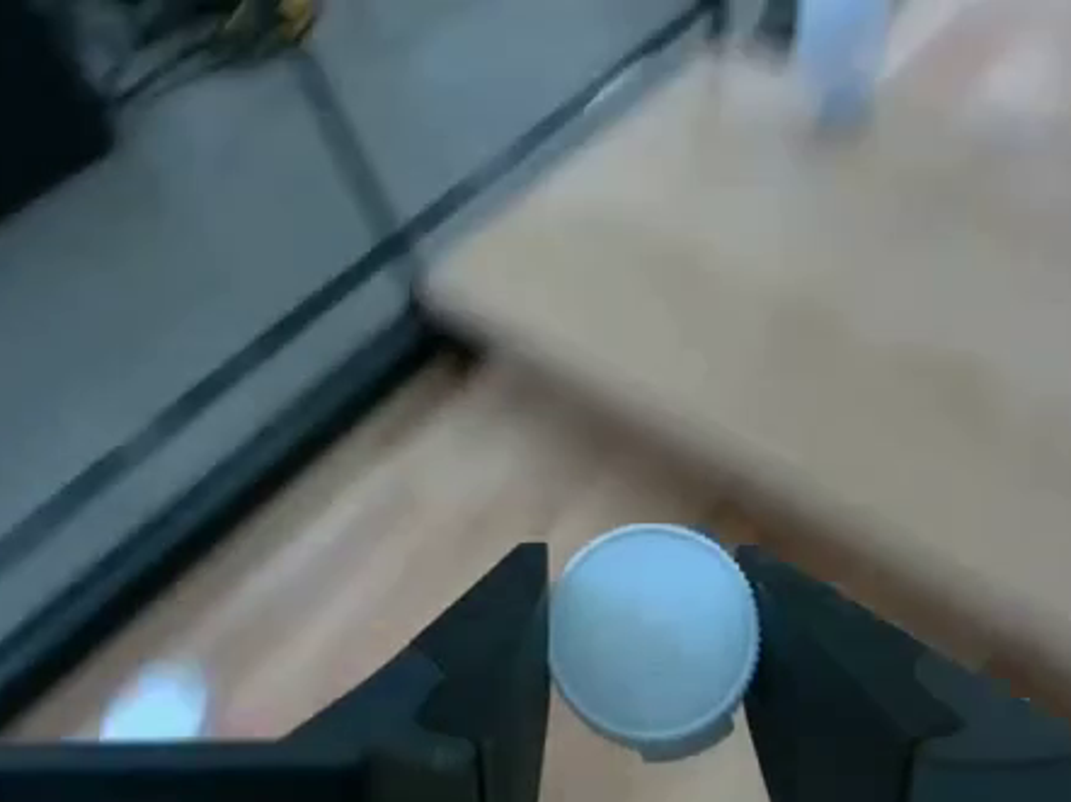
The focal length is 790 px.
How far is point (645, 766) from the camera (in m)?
0.222
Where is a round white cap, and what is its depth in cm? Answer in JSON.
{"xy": [650, 582], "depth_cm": 9.8}
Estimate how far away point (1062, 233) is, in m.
0.265
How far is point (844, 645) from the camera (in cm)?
7.4
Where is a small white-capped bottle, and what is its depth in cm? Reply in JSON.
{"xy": [650, 636], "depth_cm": 9.4}
